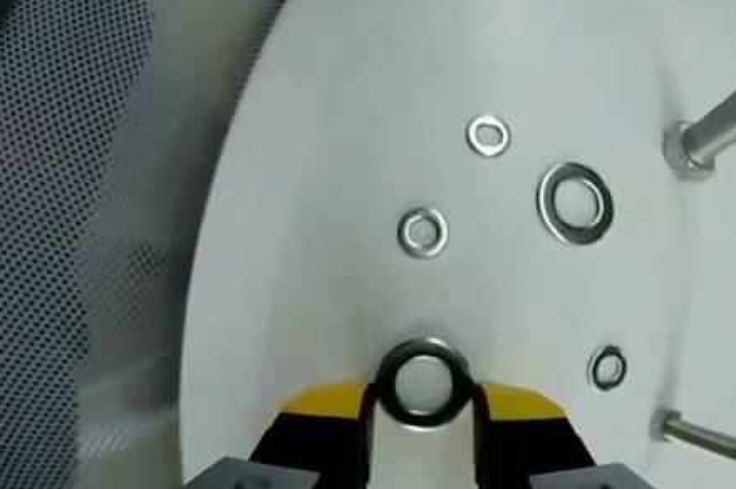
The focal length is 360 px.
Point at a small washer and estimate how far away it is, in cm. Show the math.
Position in the image: (487, 121)
Edges: (472, 120), (502, 150)
Apparent span = √((502 − 472)² + (150 − 120)²) = 42 px
Real span ≈ 1.8 cm
Depth = focal length × real span / apparent span = 360 × 1.8 / 42 = 15.4 cm
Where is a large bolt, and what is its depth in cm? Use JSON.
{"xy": [691, 143], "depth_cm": 12.6}
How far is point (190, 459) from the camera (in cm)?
11.7
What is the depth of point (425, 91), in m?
0.154
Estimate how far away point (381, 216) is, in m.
0.140
